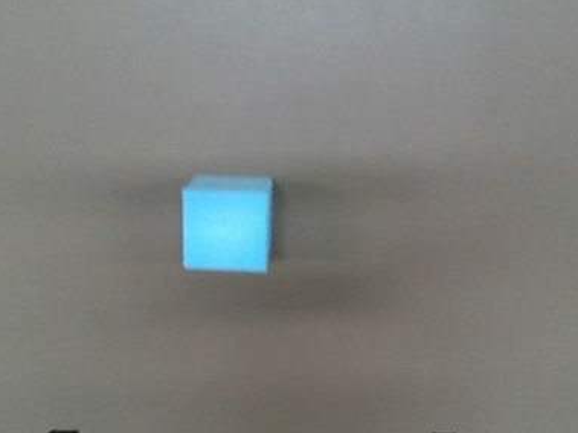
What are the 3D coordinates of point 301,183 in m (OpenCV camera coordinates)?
(0.010, -0.026, 0.467)

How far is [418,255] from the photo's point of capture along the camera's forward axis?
1.576ft

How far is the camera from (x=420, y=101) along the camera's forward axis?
0.448 meters

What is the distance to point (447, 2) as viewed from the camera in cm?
42.9

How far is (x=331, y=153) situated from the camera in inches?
18.13

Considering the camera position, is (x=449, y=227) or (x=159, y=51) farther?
(x=449, y=227)

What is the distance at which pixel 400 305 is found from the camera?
492 millimetres

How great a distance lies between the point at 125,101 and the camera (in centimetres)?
45.4

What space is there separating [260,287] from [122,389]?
156 mm

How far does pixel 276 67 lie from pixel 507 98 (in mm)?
176

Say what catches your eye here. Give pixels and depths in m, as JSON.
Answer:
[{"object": "blue block", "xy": [226, 223], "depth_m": 0.422}]

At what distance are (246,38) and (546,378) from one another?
1.244 ft

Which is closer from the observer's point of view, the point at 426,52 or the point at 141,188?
the point at 426,52

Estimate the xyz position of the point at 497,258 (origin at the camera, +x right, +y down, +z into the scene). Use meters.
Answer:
(0.170, 0.034, 0.479)

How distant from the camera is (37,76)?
0.450m

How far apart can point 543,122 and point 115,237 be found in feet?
1.147

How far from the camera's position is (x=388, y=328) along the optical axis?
498 mm

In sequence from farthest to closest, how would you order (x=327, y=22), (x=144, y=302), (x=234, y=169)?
(x=144, y=302), (x=234, y=169), (x=327, y=22)
